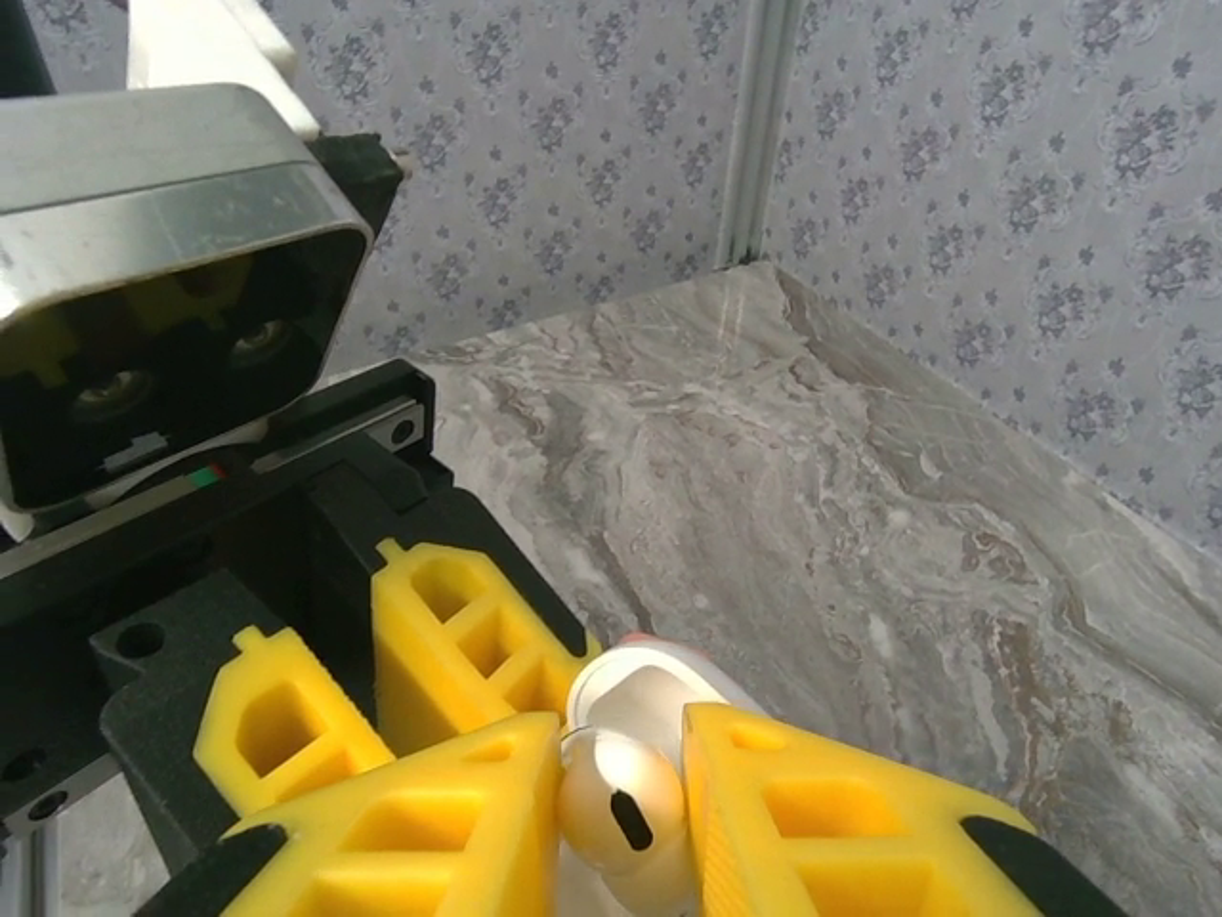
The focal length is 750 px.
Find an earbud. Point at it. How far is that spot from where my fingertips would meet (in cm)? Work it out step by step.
Where the fingertips would meet: at (621, 741), depth ≈ 9.3 cm
Earbud: at (621, 807), depth ≈ 8.2 cm
Ahead = object depth − fingertip depth = 8.2 − 9.3 = -1.1 cm
Right of the fingertips ≈ 0.0 cm
Down from the fingertips ≈ 0.3 cm
Distance = √(ahead² + right² + down²) = √((-1.1)² + 0.0² + 0.3²) = 1.1 cm
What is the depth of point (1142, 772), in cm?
40.6
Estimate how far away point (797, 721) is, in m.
0.424
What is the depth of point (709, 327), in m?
0.734
